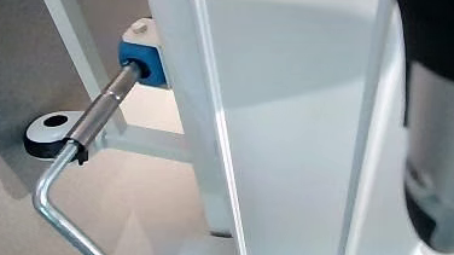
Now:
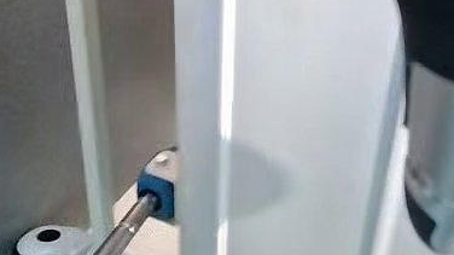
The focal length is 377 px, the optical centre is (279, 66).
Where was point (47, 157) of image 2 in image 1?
[31, 49]
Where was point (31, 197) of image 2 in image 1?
[27, 89]
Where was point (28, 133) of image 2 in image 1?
[1, 25]
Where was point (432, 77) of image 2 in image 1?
on the gripper
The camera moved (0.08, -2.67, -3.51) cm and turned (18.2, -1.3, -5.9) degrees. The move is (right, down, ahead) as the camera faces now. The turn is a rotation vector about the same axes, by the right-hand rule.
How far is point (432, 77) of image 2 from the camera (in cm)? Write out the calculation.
In image 1: it moves with the camera, so can't triangulate
Depth by eye ≈ 7.0 cm
